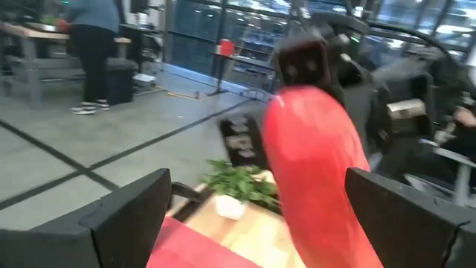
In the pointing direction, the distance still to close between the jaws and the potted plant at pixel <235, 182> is 34 cm.
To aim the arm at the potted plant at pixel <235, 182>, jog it 2 cm left and 20 cm down.
